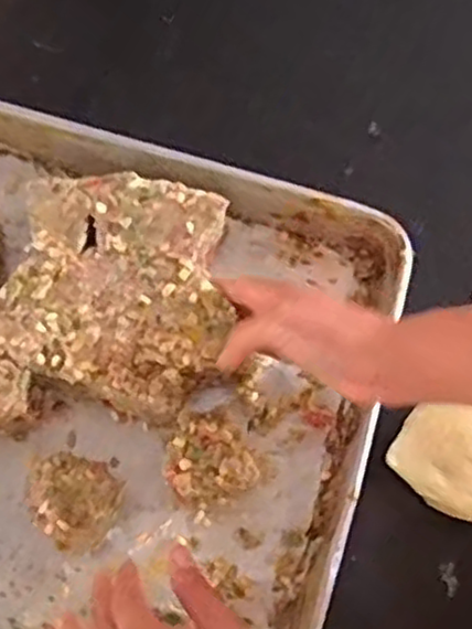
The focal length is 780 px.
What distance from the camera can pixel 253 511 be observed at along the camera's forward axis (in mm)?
531

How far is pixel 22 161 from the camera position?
0.617m

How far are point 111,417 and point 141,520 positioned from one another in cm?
7.8

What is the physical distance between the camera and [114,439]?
0.559 metres

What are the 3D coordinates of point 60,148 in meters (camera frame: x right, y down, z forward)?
(-0.133, -0.123, 0.603)

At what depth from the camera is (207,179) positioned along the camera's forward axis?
592 millimetres

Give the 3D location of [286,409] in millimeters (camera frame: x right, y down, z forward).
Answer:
(35, 69, 554)

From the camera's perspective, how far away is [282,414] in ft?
1.817

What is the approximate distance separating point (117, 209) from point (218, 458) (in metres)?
0.190

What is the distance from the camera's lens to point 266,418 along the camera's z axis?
55.4 centimetres

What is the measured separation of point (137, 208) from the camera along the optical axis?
55.3 cm

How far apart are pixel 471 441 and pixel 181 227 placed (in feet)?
0.818

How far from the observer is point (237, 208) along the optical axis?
1.986 ft

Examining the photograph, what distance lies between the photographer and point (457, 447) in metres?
0.544

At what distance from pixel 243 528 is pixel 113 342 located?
0.155 meters

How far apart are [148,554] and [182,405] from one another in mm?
109

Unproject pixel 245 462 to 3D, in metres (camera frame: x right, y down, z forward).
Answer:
(0.006, 0.095, 0.489)
